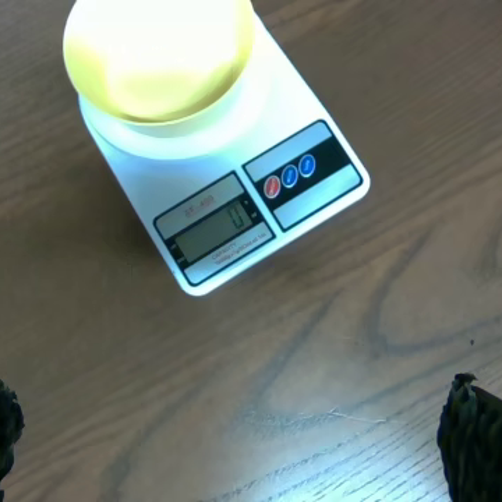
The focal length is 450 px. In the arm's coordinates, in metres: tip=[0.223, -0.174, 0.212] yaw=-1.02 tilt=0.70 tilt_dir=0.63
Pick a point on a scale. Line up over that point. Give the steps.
Scale: at (237, 175)
Spot straight below the gripper: (253, 377)
Offset right in the picture ~ -0.010 m
Offset up in the picture ~ 0.137 m
Picture right, in the arm's axes = (cos(yaw), sin(yaw)) = (cos(-1.02), sin(-1.02)) = (0.523, -0.852)
Picture up, in the arm's axes = (-sin(yaw), cos(yaw)) = (0.852, 0.523)
Move = offset right * picture right + offset up * picture up = -0.010 * (0.523, -0.852) + 0.137 * (0.852, 0.523) = (0.111, 0.080) m
Goal = tip + move = (0.223, -0.174) + (0.111, 0.080) = (0.334, -0.094) m
Distance to move = sqrt(0.111**2 + 0.080**2) = 0.137 m
Lined up already (within 0.02 m)? 0.137 >= 0.02, so no
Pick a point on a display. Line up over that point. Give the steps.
Display: at (227, 222)
Spot straight below the gripper: (253, 377)
Offset right in the picture ~ -0.017 m
Offset up in the picture ~ 0.104 m
Picture right, in the arm's axes = (cos(yaw), sin(yaw)) = (cos(-1.02), sin(-1.02)) = (0.523, -0.852)
Picture up, in the arm's axes = (-sin(yaw), cos(yaw)) = (0.852, 0.523)
Move = offset right * picture right + offset up * picture up = -0.017 * (0.523, -0.852) + 0.104 * (0.852, 0.523) = (0.080, 0.069) m
Goal = tip + move = (0.223, -0.174) + (0.080, 0.069) = (0.303, -0.105) m
Distance to move = sqrt(0.080**2 + 0.069**2) = 0.106 m
Lined up already (within 0.02 m)? 0.106 >= 0.02, so no
